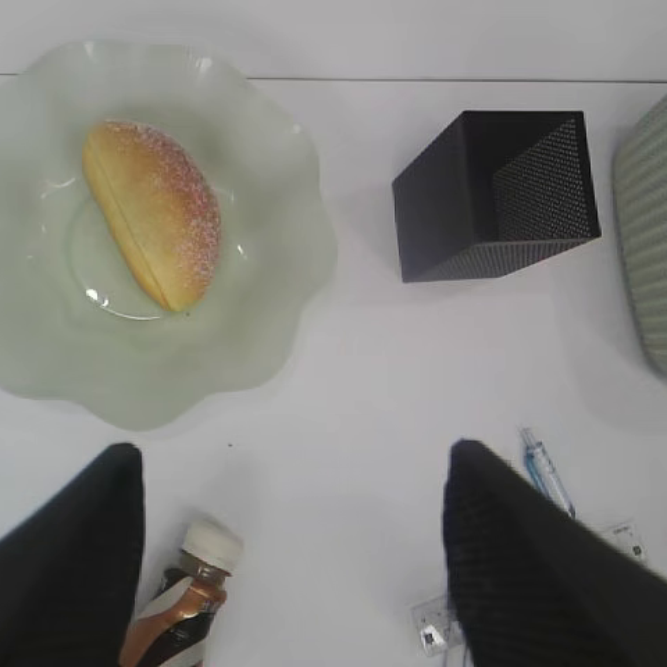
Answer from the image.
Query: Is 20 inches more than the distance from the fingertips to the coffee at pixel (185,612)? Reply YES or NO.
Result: YES
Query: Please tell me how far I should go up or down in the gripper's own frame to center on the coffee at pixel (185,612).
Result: 7.9 inches down
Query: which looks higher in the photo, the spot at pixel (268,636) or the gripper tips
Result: the gripper tips
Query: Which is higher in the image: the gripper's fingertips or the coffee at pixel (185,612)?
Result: the gripper's fingertips
